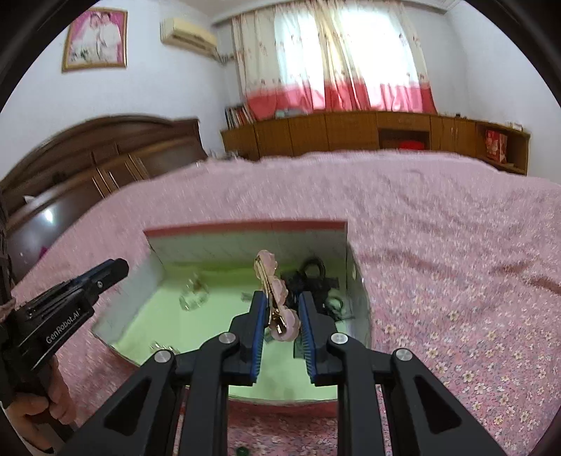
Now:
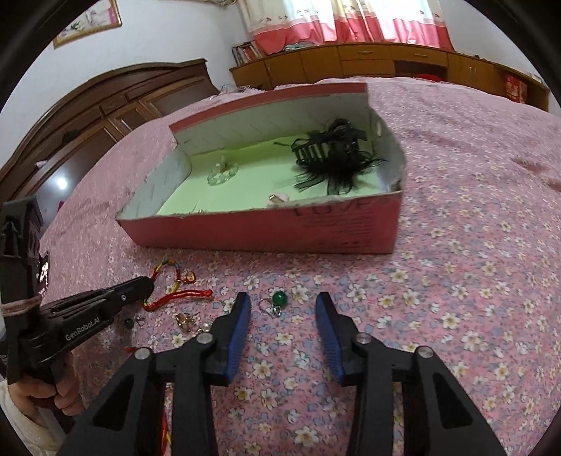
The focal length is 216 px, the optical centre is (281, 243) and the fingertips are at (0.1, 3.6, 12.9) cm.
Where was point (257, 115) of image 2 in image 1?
[229, 240]
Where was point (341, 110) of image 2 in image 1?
[316, 248]
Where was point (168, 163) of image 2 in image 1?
[142, 271]
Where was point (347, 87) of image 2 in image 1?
[326, 225]
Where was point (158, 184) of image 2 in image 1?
[133, 293]
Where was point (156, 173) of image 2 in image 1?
[130, 281]
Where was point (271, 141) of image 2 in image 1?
[242, 270]
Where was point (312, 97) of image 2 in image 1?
[286, 232]
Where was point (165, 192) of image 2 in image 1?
[139, 299]
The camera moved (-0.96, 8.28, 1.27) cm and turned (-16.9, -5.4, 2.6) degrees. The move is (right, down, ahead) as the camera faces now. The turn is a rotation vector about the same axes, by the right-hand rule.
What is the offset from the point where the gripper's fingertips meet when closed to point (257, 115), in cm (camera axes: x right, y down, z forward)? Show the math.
Same point in image 1: (229, 240)
Lens distortion: too large to triangulate
Depth ≈ 22.7 cm
Right of the camera ≈ -2.9 cm
Down from the camera ≈ -15.5 cm
Offset = (right, down, depth) - fingertips = (-2.9, -15.5, 22.7) - (0.1, 3.6, 12.9) = (-3.0, -19.1, 9.8) cm
Between the fingers? no
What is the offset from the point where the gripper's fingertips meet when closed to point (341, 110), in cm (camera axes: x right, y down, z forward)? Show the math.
Same point in image 1: (316, 248)
Lens distortion: too large to triangulate
Depth ≈ 19.7 cm
Right of the camera ≈ 6.6 cm
Down from the camera ≈ -14.6 cm
Offset = (right, down, depth) - fingertips = (6.6, -14.6, 19.7) - (0.1, 3.6, 12.9) = (6.5, -18.2, 6.8) cm
Between the fingers? no
